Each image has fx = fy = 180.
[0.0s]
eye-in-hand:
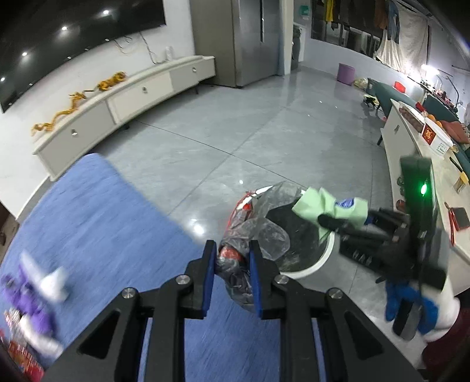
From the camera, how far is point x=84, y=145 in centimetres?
92.3
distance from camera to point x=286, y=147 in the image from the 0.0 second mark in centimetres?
101.3
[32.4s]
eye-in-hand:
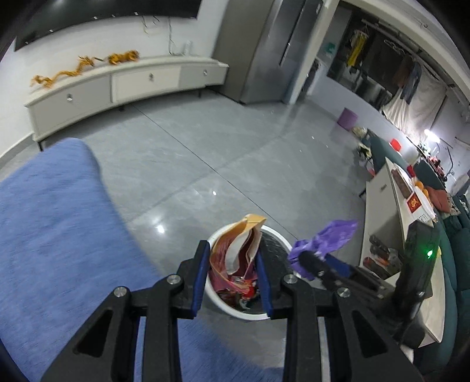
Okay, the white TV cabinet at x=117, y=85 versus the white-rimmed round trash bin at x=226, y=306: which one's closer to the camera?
white-rimmed round trash bin
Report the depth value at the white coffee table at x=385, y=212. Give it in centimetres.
70.9
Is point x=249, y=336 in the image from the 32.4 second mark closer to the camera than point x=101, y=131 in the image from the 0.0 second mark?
yes
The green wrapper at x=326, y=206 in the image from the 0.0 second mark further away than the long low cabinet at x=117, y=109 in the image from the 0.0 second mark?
no
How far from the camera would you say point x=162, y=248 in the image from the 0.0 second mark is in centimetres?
16.6
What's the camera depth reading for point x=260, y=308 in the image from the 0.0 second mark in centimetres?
6.6
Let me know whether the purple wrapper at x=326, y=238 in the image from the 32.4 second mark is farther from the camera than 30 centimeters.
no
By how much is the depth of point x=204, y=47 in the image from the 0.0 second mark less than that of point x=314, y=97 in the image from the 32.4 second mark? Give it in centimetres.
161.6
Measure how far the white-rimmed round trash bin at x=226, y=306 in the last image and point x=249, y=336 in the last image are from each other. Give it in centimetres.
32.1
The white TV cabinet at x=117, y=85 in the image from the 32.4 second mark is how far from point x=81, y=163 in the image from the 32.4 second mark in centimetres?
115.8
